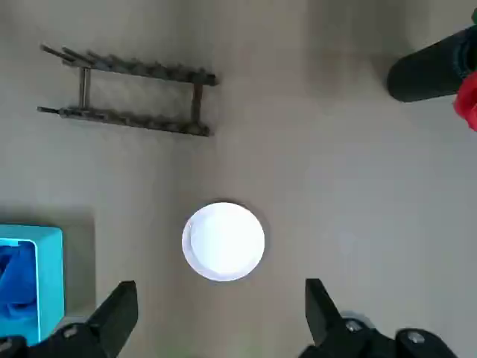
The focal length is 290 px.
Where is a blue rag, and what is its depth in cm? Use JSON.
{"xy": [17, 259], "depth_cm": 60.9}
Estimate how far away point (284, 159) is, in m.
0.634
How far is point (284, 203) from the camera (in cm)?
65.1
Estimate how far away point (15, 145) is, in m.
0.615
